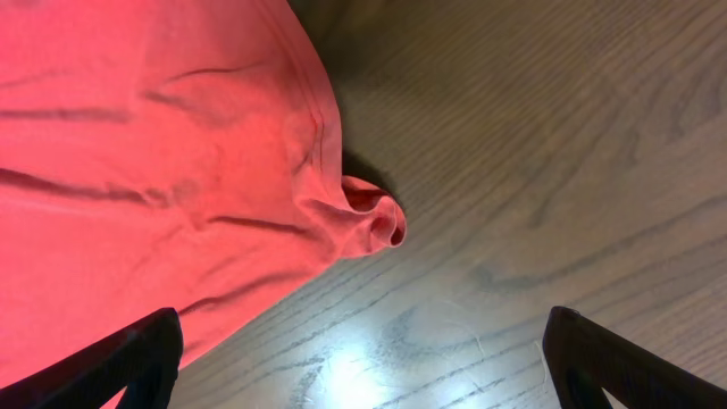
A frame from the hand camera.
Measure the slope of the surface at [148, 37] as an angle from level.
1°

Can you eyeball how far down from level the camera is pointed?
86°

